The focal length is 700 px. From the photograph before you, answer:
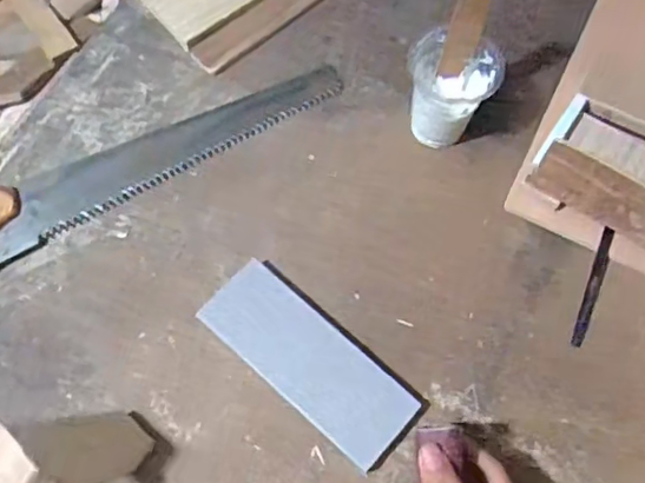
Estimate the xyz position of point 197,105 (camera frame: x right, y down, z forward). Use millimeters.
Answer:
(-108, -118, 613)

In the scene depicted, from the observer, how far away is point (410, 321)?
0.541m

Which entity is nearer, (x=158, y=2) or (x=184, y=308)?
(x=184, y=308)

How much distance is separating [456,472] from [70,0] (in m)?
0.562

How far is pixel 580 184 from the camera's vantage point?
516 mm

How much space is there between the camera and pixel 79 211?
56.7 cm

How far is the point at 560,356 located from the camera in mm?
535

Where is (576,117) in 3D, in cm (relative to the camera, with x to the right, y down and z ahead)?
(20.6, -10.1, 55.9)

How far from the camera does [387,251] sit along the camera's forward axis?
1.838 feet

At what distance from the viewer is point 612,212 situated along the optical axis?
1.746 ft

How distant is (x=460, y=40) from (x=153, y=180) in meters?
0.270

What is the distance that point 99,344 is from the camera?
0.534 m

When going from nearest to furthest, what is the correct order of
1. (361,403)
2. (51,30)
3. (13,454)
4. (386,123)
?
(13,454)
(361,403)
(386,123)
(51,30)

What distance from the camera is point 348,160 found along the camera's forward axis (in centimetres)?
58.7

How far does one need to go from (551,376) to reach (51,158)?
436 mm

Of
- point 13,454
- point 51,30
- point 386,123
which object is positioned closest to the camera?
point 13,454

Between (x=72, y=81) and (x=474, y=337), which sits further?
(x=72, y=81)

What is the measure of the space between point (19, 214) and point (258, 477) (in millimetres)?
275

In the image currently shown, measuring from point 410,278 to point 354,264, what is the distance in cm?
4.6

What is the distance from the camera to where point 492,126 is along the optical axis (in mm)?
599

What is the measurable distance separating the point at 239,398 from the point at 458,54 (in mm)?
307

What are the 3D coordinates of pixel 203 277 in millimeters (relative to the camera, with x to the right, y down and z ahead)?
(-93, 28, 552)

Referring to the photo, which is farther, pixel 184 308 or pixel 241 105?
pixel 241 105
